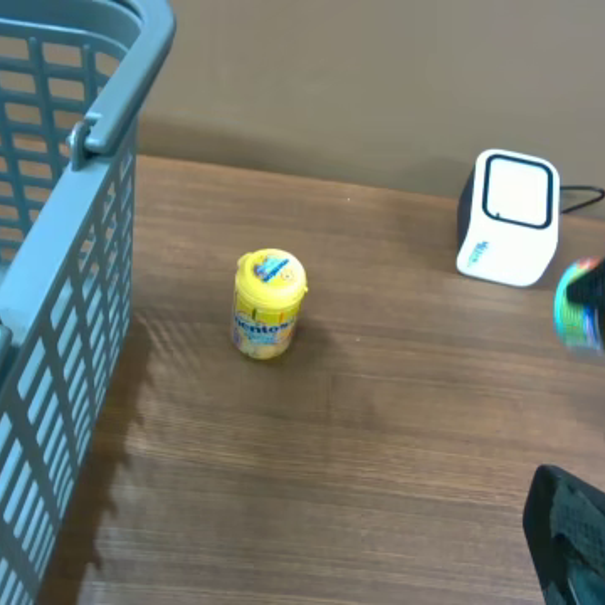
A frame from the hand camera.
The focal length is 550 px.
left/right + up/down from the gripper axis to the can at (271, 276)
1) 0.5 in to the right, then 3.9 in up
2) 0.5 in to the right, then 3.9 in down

2) 0.5 in to the right, then 3.9 in down

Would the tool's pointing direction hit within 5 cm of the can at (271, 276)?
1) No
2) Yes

1) No

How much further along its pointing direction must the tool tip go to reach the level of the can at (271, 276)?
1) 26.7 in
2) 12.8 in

2) 12.8 in

